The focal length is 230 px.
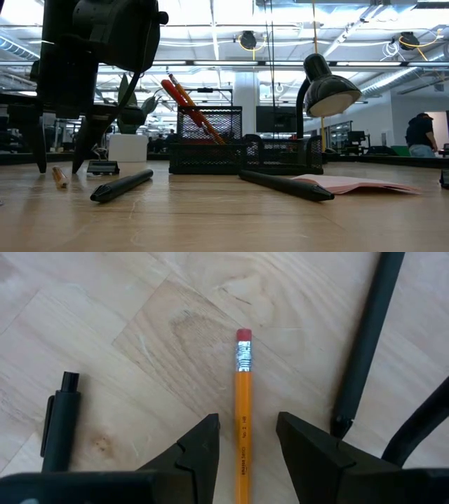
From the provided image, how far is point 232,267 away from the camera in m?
0.110

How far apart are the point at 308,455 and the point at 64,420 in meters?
0.105

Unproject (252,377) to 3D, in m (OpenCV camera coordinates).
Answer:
(0.012, -0.001, 0.109)

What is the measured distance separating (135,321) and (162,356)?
2.1 cm

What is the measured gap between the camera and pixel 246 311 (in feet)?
0.359

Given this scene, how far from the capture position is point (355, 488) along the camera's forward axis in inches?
2.07

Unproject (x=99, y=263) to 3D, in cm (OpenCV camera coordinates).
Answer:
(-6.2, -5.7, 11.1)

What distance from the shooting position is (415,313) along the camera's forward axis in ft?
0.355

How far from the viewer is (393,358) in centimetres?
10.8

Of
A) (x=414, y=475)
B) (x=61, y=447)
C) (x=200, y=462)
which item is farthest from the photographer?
(x=61, y=447)

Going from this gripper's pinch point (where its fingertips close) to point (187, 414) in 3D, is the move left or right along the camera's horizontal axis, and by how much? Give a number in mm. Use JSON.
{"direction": "left", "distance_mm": 29}

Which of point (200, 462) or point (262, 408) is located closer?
point (200, 462)

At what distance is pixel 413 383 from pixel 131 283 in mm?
145

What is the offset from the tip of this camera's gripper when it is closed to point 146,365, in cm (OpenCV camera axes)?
(-4.9, -2.6, 0.0)

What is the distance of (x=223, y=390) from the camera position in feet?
0.358

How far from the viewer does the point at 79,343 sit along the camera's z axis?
0.362ft

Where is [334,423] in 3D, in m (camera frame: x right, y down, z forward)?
(0.050, 0.020, 0.104)

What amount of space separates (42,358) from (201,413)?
0.271 feet

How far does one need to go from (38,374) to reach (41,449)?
0.036m

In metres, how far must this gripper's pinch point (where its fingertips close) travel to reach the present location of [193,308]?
0.060

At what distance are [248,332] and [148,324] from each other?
0.049 metres

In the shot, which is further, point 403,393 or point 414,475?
point 403,393

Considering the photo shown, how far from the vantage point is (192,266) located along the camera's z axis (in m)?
0.110

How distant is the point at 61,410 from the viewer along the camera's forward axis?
0.103 m

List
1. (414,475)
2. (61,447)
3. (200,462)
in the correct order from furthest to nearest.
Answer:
(61,447), (200,462), (414,475)

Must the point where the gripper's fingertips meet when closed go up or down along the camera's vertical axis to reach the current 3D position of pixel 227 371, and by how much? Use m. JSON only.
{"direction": "up", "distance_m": 0.023}

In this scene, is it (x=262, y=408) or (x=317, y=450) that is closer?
(x=317, y=450)
